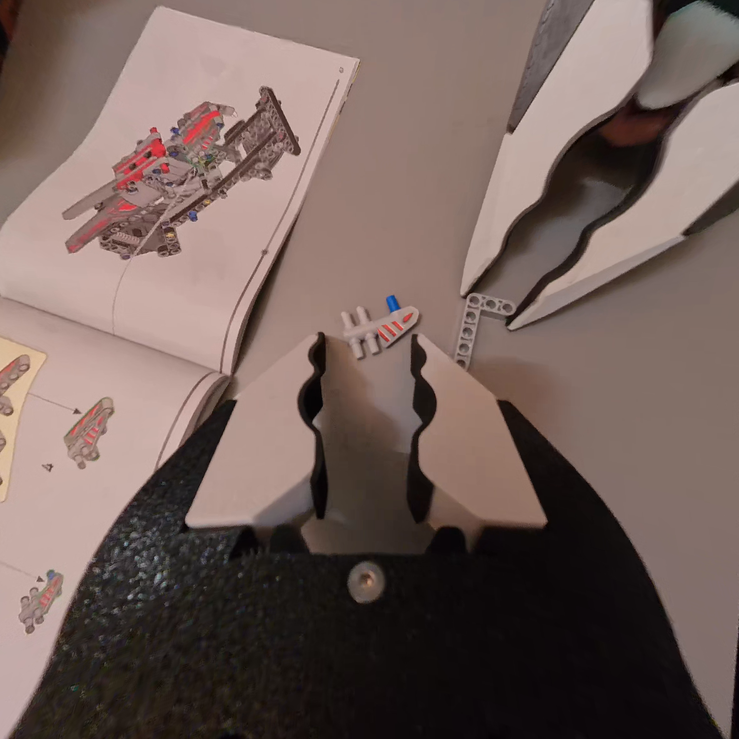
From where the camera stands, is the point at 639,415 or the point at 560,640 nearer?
the point at 560,640

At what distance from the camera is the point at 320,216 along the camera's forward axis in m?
0.165

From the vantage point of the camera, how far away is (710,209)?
0.329 ft

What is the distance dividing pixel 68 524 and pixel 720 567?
28.8 centimetres

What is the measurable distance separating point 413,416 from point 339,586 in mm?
103

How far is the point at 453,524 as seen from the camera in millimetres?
67

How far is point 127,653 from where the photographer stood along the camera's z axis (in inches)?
1.69

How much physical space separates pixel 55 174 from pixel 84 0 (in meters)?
0.123

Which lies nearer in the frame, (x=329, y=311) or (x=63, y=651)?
(x=63, y=651)

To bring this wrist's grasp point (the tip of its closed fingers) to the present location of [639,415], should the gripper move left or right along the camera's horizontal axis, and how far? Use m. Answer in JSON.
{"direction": "right", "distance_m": 0.128}

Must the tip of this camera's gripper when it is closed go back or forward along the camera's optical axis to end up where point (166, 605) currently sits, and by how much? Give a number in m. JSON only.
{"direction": "back", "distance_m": 0.104}

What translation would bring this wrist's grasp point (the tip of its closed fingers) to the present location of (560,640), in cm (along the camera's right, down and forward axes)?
(2.7, 5.3, -10.9)

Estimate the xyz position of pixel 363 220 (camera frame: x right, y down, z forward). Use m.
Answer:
(-0.003, -0.079, 0.164)

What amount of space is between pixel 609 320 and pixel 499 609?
159 mm

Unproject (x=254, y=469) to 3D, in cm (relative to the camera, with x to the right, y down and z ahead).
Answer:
(-2.7, 2.4, 7.3)

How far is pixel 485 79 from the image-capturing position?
176 mm

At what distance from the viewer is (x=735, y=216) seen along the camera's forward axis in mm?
161

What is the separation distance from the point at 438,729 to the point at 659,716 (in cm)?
2.8

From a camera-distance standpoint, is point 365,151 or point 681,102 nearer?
point 681,102

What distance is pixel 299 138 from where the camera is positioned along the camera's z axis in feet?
0.562

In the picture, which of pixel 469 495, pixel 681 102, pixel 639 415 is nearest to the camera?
pixel 469 495

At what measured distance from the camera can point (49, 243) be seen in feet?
0.492

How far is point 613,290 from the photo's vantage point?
6.17 inches

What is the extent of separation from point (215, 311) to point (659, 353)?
0.216 m

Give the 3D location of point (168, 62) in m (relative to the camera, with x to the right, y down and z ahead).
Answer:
(-0.116, -0.178, 0.179)

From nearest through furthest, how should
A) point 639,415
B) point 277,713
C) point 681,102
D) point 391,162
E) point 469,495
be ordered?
point 277,713 < point 469,495 < point 681,102 < point 639,415 < point 391,162

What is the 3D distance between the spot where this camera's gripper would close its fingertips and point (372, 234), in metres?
0.058
